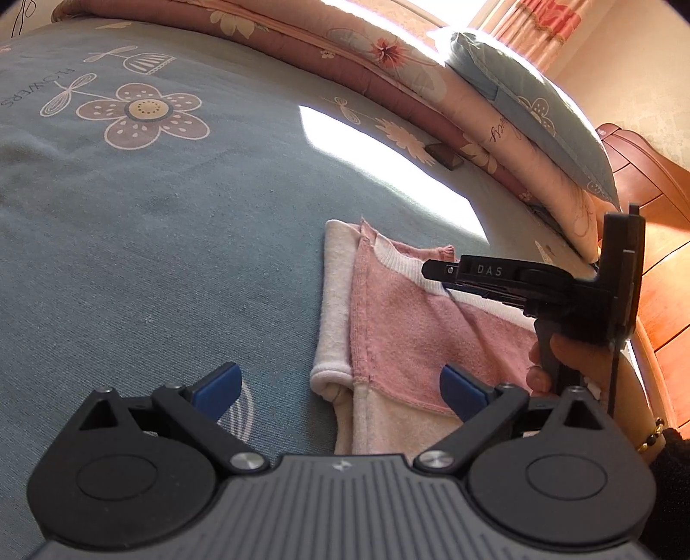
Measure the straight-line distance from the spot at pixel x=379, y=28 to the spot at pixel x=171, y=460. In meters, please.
0.835 meters
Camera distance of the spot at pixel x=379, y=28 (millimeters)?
564 millimeters
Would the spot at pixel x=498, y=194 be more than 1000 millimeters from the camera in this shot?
no
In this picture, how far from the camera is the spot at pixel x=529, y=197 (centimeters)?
81.6 centimeters
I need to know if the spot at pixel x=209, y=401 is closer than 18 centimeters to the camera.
yes
